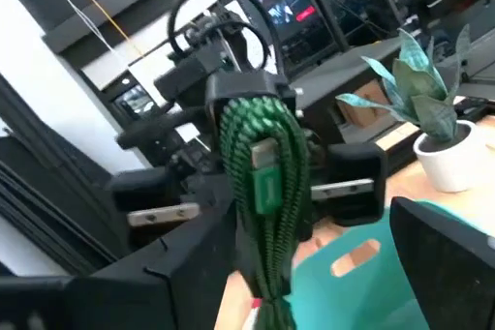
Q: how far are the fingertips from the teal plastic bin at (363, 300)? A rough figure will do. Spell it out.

Twenty-eight centimetres

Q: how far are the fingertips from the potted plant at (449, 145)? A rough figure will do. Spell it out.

Forty-three centimetres

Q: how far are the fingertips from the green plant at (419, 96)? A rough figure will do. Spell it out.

Thirty-six centimetres

